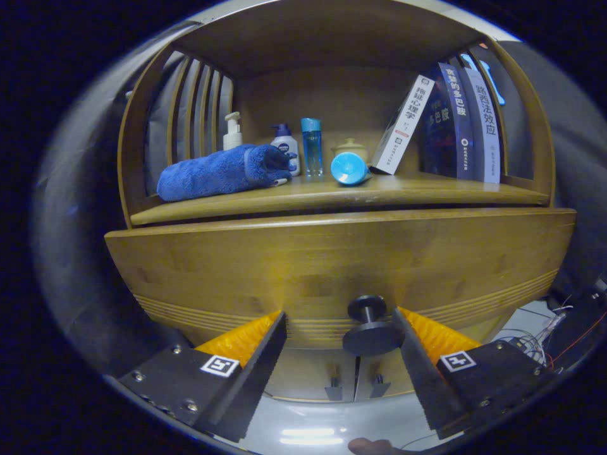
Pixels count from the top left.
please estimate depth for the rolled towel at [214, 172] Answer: 23.0 centimetres.
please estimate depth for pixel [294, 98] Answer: 41.9 centimetres.
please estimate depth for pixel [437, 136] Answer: 28.3 centimetres.
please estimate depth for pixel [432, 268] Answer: 12.5 centimetres.
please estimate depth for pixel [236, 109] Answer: 43.4 centimetres.
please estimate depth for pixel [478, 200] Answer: 12.6 centimetres.
